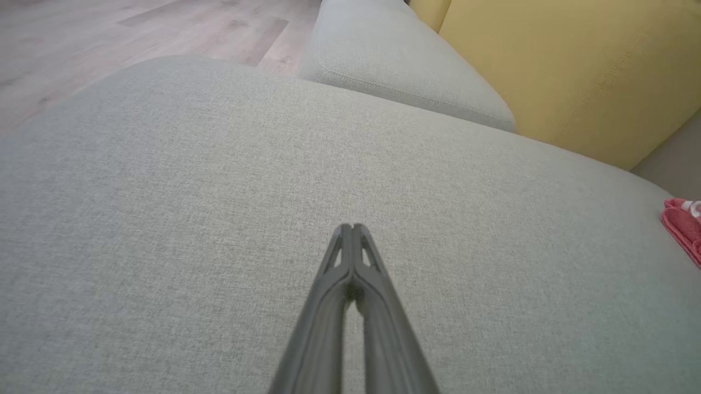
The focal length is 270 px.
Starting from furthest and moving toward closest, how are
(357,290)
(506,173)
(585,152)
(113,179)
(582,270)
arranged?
(585,152), (506,173), (582,270), (113,179), (357,290)

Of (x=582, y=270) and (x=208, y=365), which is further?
(x=582, y=270)

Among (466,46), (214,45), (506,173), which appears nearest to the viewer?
(506,173)

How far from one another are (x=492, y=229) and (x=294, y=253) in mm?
185

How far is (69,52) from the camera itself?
0.968m

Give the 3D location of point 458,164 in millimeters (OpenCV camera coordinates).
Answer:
(127, -52, 315)

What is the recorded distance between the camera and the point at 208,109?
0.282 meters

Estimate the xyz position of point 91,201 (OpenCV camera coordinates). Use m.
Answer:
(-0.179, -0.005, 0.178)

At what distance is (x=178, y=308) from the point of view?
15.0 centimetres

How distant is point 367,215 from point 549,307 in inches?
6.55

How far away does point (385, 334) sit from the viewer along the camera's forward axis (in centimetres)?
6.2

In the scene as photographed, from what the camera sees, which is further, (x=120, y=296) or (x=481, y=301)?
(x=481, y=301)

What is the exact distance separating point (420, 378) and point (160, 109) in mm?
326

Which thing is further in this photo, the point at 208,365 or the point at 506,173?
the point at 506,173

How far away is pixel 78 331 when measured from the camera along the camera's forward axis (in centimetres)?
13.2

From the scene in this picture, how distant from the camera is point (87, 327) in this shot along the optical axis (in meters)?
0.134

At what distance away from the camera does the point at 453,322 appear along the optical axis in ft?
0.609

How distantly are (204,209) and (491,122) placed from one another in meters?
0.681

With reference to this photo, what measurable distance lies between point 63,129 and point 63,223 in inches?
4.71

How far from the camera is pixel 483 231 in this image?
0.811 feet

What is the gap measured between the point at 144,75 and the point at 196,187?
0.224 meters

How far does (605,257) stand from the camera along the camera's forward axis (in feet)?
0.885

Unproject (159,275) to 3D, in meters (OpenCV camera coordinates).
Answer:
(-0.115, 0.040, 0.158)
